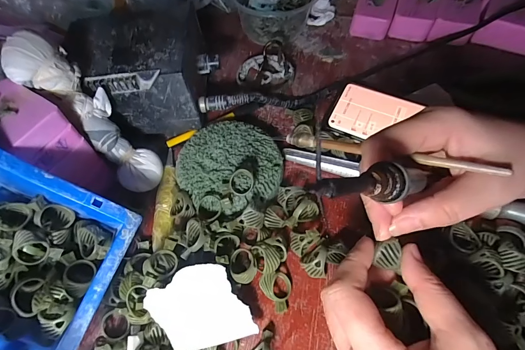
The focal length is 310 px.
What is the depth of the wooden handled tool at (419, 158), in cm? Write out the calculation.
Opposite edges: (285, 137), (511, 170)
Real size across the line of sight ~ 16.1 cm
Apparent size = sqrt((511 - 285)**2 + (170 - 137)**2) = 228 px
Distance = focal length * real size / apparent size = 310 * 16.1 / 228 = 21.9 cm
